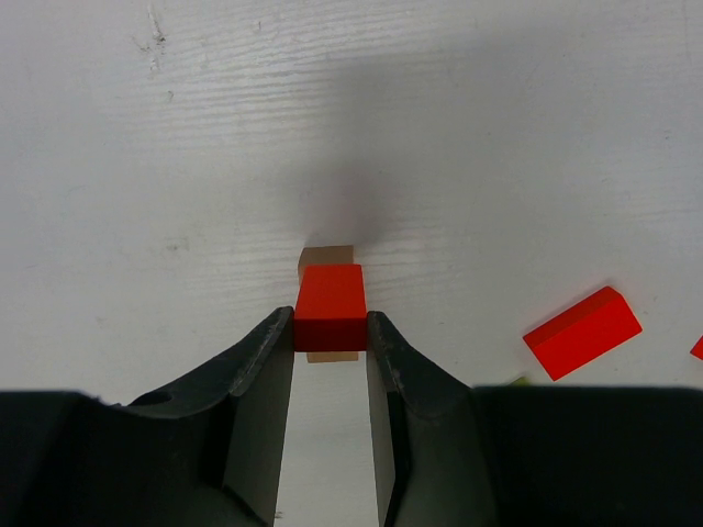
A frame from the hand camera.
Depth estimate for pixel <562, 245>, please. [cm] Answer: ~20.6 cm
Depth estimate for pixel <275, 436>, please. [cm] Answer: ~10.5 cm
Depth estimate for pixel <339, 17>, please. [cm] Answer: ~17.0 cm
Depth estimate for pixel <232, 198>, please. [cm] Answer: ~19.7 cm
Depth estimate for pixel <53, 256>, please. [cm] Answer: ~20.8 cm
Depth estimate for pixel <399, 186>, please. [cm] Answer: ~19.5 cm
